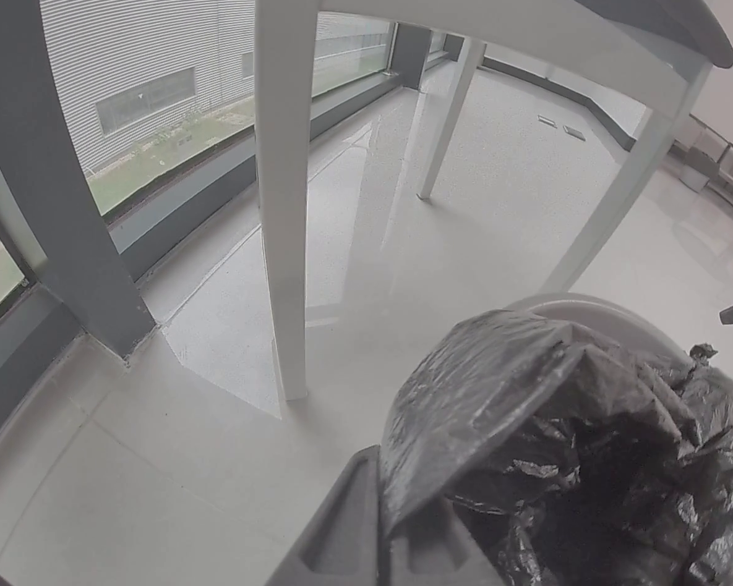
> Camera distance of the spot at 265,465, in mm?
310 mm
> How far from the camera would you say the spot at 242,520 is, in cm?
27.0 cm
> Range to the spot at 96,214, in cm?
25.2 cm
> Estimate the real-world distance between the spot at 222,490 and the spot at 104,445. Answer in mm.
151 mm
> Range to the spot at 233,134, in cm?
57.6 cm
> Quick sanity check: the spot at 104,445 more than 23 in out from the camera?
no
